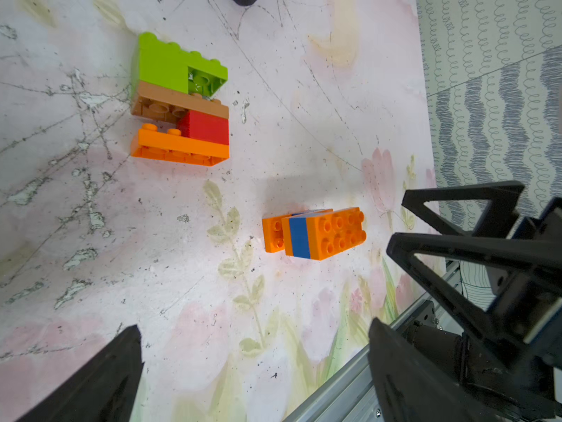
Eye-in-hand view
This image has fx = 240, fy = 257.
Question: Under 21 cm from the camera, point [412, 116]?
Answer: No.

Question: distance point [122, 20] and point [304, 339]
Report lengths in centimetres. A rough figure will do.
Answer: Approx. 32 cm.

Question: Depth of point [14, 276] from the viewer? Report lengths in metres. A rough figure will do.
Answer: Approx. 0.12 m.

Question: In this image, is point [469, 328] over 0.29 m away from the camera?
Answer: No.

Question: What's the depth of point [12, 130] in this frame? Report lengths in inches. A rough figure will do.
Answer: Approx. 5 in.

